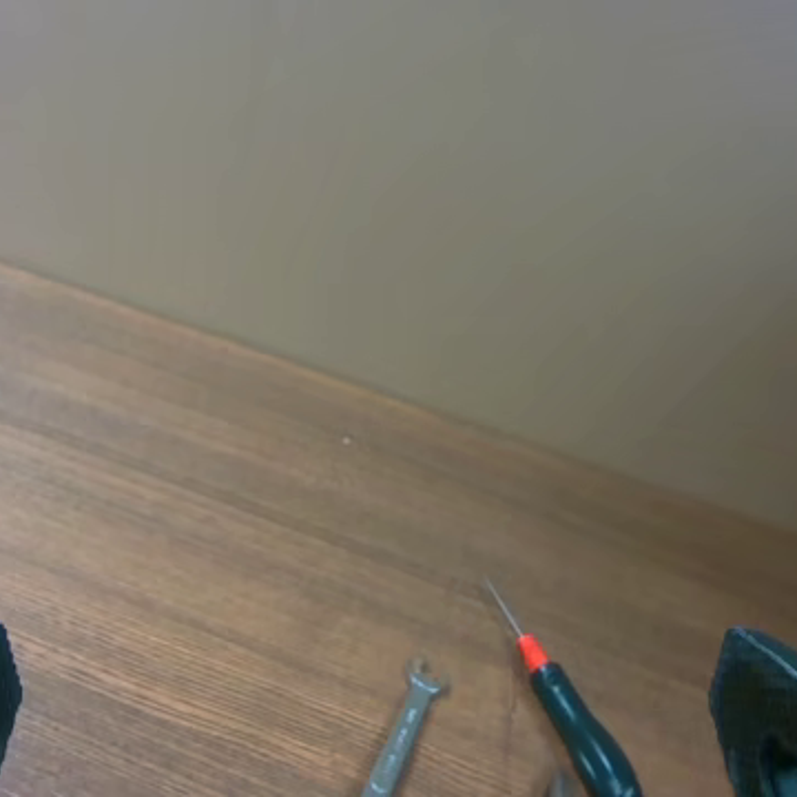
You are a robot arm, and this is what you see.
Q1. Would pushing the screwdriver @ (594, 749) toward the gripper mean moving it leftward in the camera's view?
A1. Yes.

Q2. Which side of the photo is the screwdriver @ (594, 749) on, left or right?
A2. Right.

